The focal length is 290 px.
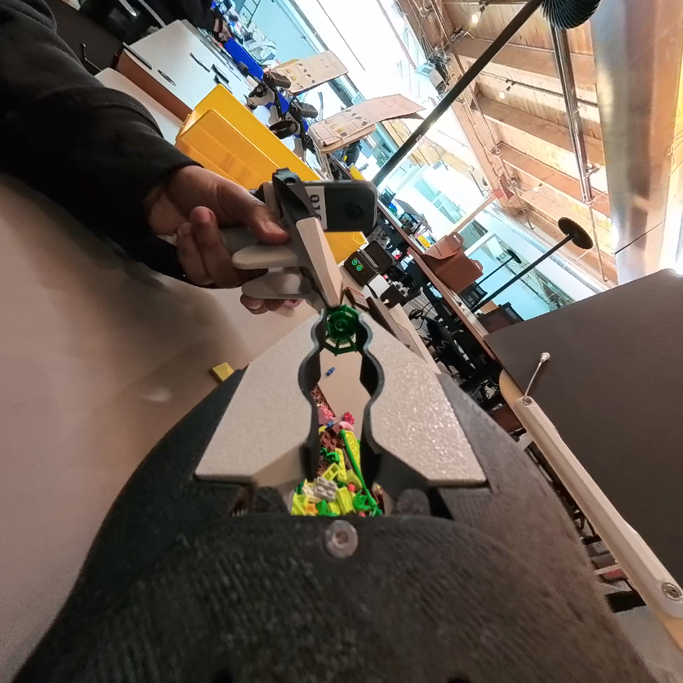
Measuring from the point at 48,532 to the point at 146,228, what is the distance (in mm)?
206

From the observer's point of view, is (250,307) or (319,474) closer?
(250,307)

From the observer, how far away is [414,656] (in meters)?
0.038

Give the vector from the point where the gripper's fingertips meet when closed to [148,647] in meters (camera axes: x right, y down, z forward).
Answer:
(-0.026, 0.056, -0.114)

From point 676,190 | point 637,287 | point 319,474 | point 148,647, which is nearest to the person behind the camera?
point 148,647

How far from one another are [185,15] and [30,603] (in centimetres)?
247.4

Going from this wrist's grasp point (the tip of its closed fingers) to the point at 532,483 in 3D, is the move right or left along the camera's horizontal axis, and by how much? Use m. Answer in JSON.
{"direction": "right", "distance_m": 0.042}

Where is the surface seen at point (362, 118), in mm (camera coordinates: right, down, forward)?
(89, -943, 1211)

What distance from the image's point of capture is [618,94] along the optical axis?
2301 mm

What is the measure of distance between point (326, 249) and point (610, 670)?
0.570 feet

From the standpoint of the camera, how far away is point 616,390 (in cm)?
35.0

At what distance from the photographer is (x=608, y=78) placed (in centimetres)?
222.9

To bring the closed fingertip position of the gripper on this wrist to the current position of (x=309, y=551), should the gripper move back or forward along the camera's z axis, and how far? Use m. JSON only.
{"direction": "back", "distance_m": 0.104}

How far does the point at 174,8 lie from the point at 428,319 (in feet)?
8.102

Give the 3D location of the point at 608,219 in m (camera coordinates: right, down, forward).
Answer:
(4.157, -1.900, 4.456)

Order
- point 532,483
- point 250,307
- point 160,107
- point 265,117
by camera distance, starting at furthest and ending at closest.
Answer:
point 265,117
point 160,107
point 250,307
point 532,483

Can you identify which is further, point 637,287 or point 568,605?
point 637,287

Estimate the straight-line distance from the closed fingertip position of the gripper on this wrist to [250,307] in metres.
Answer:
0.077

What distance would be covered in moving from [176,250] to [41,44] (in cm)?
18.3

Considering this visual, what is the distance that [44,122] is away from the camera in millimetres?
204

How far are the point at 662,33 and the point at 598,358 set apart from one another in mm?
3192

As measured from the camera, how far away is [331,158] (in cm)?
383.8

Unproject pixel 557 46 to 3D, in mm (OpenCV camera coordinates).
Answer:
(2191, -2986, 2900)

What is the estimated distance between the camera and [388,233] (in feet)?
8.947

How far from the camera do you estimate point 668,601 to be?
0.235 m

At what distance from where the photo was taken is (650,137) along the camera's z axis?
253.4cm
